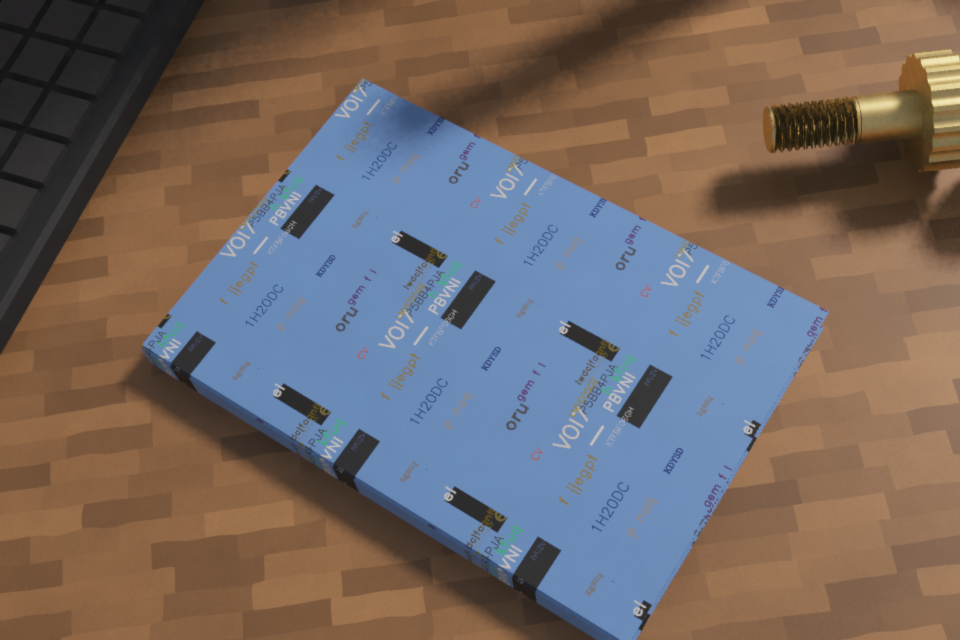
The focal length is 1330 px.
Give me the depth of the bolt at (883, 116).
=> 42.4 cm
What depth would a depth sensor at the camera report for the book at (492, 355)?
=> 41.2 cm
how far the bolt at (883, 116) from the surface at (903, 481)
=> 11.6 cm
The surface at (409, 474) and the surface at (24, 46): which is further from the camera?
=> the surface at (24, 46)
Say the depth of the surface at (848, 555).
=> 38.6 cm
